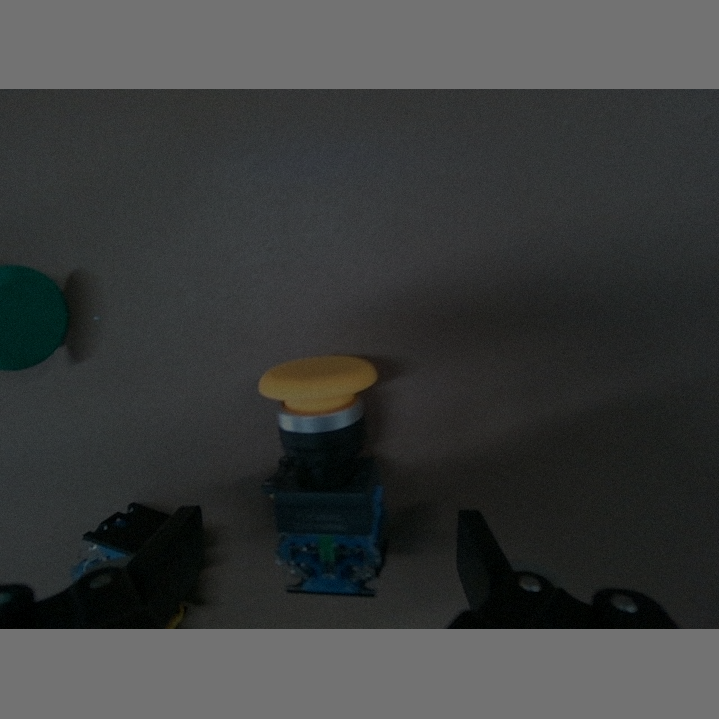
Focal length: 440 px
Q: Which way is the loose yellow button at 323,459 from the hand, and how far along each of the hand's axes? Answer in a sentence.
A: Seen from the gripper's frame, the fingertips reach the loose yellow button at 323,459 by moving 0.002 m to the left, 0.031 m up and 0.021 m back.
